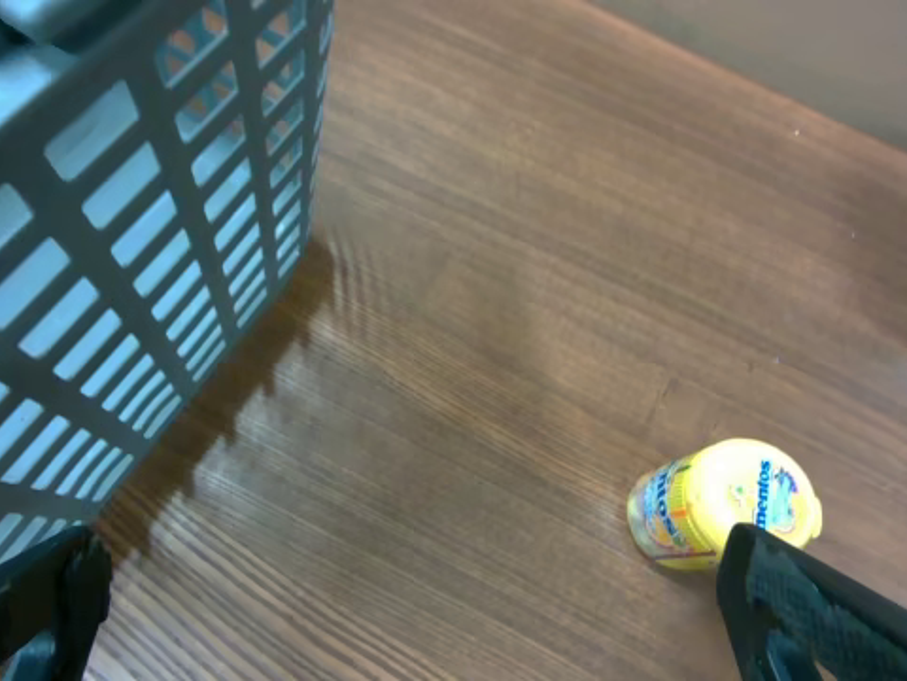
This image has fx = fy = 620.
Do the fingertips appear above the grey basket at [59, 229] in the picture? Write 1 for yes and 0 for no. 0
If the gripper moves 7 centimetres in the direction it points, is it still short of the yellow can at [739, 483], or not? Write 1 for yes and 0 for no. 1
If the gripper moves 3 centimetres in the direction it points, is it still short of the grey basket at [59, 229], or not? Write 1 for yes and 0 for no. 1
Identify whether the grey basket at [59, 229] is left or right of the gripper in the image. left
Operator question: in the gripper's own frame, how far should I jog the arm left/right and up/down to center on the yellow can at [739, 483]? right 0.146 metres, down 0.105 metres
